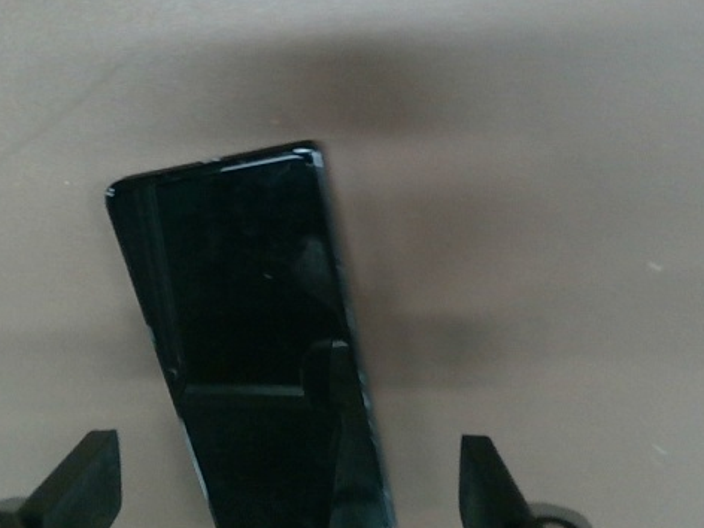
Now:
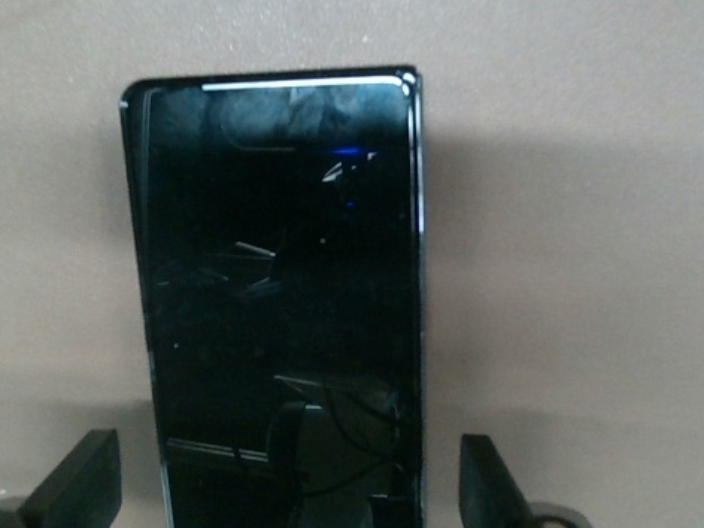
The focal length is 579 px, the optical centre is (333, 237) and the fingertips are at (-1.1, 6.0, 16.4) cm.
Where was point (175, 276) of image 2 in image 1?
[169, 314]
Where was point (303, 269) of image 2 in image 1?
[257, 296]
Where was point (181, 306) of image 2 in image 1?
[177, 333]
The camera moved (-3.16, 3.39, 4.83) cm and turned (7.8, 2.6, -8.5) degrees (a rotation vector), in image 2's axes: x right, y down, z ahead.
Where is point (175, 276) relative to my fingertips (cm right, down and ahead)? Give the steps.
Same point in image 1: (169, 314)
Lens distortion: small
Corrected for the turn = (169, 314) rotated by (-7.8, -2.6, 8.5) degrees = (120, 369)
Shift in y = 369 - 276 = 93 px
Pixels from centre = 369 - 237 = 132 px
Depth = (focal length * move down - pixels from centre * move ahead) / shift = (579 * 3.39 - 132 * 4.83) / 93 = (1962.81 - 637.56) / 93 = 1325.25 / 93 = 14.2 cm
Right of the camera = (x - centre x) * depth / focal length = (175 - 333) * 14.2 / 579 = -3.9 cm
Down from the camera = (y - centre y) * depth / focal length = (276 - 237) * 14.2 / 579 = 1.0 cm
From the fingertips = (right, down, depth) - fingertips = (-3.9, 1.0, 14.2) - (-1.1, 6.0, 16.4) = (-2.8, -5.0, -2.2) cm
Between the fingers? no
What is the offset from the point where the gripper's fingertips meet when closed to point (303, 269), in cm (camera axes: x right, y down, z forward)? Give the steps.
Same point in image 1: (257, 296)
Lens distortion: small
Corrected for the turn = (257, 296) rotated by (-7.8, -2.6, 8.5) degrees = (214, 363)
Shift in y = 363 - 269 = 94 px
Pixels from centre = 363 - 237 = 126 px
Depth = (focal length * move down - pixels from centre * move ahead) / shift = (579 * 3.39 - 126 * 4.83) / 94 = (1962.81 - 608.58) / 94 = 1354.23 / 94 = 14.4 cm
Right of the camera = (x - centre x) * depth / focal length = (303 - 333) * 14.4 / 579 = -0.7 cm
Down from the camera = (y - centre y) * depth / focal length = (269 - 237) * 14.4 / 579 = 0.8 cm
From the fingertips = (right, down, depth) - fingertips = (-0.7, 0.8, 14.4) - (-1.1, 6.0, 16.4) = (0.4, -5.2, -2.0) cm
Between the fingers? no
